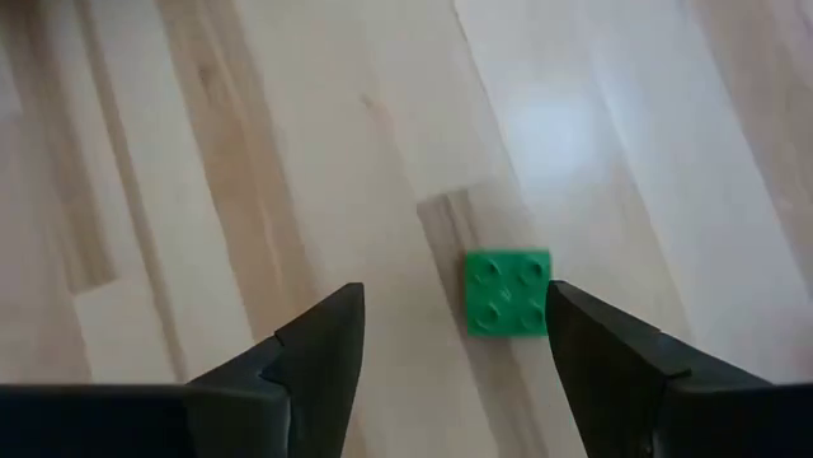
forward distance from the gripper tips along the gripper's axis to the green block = 4.4 cm
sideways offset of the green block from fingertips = right: 2.6 cm
